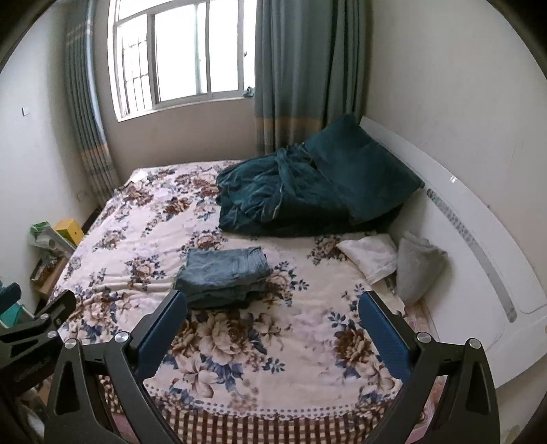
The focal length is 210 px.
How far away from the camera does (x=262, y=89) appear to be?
4.341 feet

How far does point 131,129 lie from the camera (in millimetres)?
1475

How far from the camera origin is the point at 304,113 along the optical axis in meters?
1.486

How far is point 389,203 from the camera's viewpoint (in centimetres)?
85.3

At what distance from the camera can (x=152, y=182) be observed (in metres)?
1.359

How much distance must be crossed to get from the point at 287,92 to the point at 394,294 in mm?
1517

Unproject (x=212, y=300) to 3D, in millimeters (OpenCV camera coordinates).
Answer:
(-201, 230, 664)

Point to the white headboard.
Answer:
(479, 246)

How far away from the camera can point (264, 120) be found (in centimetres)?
148.0

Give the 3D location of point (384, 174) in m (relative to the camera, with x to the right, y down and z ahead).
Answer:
(0.517, -0.269, 0.853)

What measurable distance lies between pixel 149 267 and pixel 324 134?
1180 mm

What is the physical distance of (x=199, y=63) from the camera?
51.08 inches

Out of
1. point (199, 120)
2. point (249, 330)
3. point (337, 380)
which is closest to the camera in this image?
point (337, 380)

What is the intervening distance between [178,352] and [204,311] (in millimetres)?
185

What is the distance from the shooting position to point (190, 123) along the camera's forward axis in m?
1.521

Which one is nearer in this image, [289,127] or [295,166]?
[295,166]

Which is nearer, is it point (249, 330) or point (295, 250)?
point (249, 330)

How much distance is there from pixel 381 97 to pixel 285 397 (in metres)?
1.740
